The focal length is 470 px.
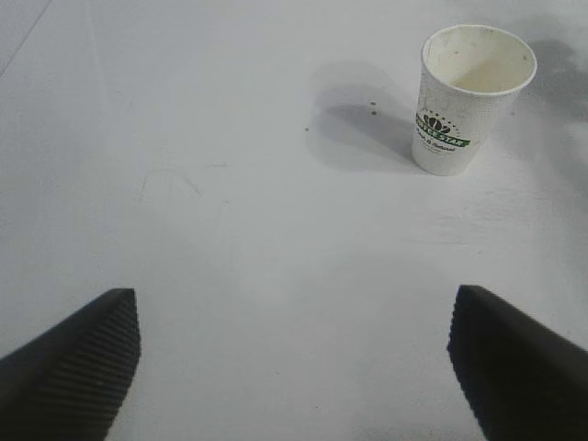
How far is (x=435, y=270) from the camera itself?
0.393 metres

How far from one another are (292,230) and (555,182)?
25.0 cm

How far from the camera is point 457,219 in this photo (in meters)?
0.421

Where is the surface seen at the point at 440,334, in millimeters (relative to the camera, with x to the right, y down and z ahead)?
(107, 97, 362)

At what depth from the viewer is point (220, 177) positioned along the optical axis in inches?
17.57

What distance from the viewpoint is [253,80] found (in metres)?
0.521

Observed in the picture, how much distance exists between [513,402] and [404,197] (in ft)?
1.139

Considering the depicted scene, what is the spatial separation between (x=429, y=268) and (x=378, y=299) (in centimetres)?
5.2

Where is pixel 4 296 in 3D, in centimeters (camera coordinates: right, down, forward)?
(-23.5, 7.1, 38.0)

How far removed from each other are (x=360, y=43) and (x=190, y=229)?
0.996ft

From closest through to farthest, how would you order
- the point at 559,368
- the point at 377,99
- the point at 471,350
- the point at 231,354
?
the point at 559,368 → the point at 471,350 → the point at 231,354 → the point at 377,99

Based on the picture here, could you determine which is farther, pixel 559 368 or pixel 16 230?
pixel 16 230

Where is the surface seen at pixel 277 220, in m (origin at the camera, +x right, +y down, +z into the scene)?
(-0.019, 0.011, 0.420)

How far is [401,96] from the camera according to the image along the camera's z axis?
1.669 feet

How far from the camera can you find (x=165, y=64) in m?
0.535

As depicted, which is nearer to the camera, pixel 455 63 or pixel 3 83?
pixel 455 63

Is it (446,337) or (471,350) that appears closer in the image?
(471,350)

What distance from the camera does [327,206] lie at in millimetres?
429

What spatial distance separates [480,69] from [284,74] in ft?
0.688

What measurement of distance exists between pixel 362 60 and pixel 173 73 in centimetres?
21.2

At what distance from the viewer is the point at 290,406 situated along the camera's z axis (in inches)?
13.13

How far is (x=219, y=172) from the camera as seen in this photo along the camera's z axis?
45.0 cm

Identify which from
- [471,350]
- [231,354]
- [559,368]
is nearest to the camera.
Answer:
[559,368]
